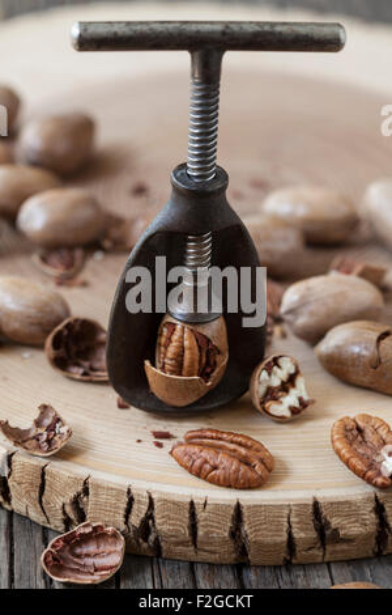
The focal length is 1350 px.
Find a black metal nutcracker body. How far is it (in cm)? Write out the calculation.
Pixel: (194, 198)
Edge pixels: (170, 410), (217, 21)
Apparent size = sqrt((217 - 170)^2 + (410 - 21)^2) = 392 px
True size ≈ 13.4 cm
Distance = focal length * true size / apparent size = 1350 * 13.4 / 392 = 46.1 cm
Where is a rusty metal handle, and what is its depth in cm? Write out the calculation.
Pixel: (208, 37)
Edge pixels: (72, 34), (344, 37)
Apparent size = sqrt((344 - 72)^2 + (37 - 34)^2) = 272 px
True size ≈ 8.9 cm
Distance = focal length * true size / apparent size = 1350 * 8.9 / 272 = 44.2 cm
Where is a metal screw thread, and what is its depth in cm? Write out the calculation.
Pixel: (201, 160)
Edge pixels: (196, 272), (204, 84)
Apparent size = sqrt((204 - 196)^2 + (272 - 84)^2) = 188 px
True size ≈ 6.3 cm
Distance = focal length * true size / apparent size = 1350 * 6.3 / 188 = 45.2 cm
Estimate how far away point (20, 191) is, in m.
0.604
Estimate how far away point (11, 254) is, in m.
0.591
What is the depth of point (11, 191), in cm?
60.2
